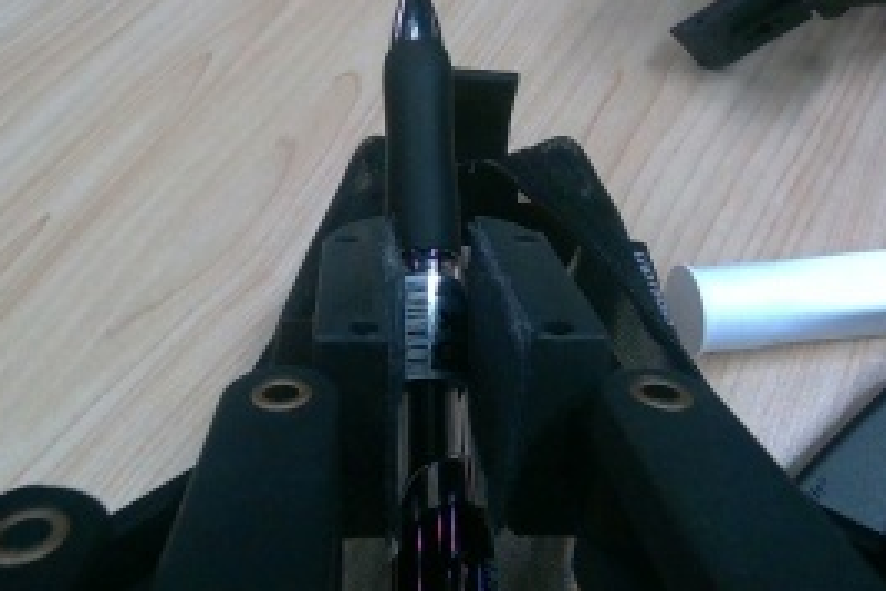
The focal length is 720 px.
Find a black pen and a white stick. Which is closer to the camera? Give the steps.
Black pen: pixel (423, 111), depth ≈ 13.9 cm
White stick: pixel (844, 297), depth ≈ 19.5 cm
Depths: 13.9 < 19.5
Closer: black pen
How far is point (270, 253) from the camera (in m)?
0.25
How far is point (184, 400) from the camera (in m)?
0.22
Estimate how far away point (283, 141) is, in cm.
27.7
